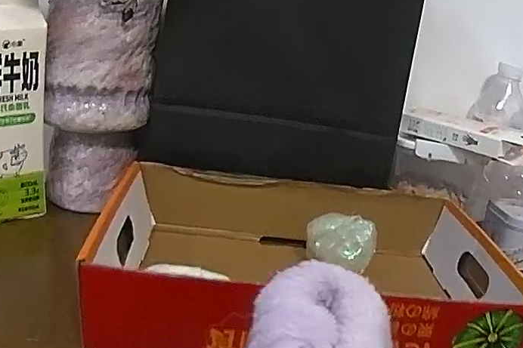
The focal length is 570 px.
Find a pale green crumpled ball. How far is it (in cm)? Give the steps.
Pixel: (341, 241)
Edge pixels: (306, 228), (376, 249)
Size in pixels = √((376 - 306)² + (249 - 228)²) = 73 px
Physical size ≈ 6.7 cm
Distance = focal length × physical size / size in pixels = 570 × 6.7 / 73 = 52.3 cm
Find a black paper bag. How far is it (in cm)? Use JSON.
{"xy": [287, 63], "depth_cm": 53.7}
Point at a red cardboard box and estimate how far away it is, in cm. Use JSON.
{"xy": [165, 321], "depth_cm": 35.0}
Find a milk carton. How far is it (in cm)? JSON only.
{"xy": [7, 108], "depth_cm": 47.4}
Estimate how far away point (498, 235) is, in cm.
63.3
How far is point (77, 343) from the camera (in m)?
0.368
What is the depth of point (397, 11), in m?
0.520
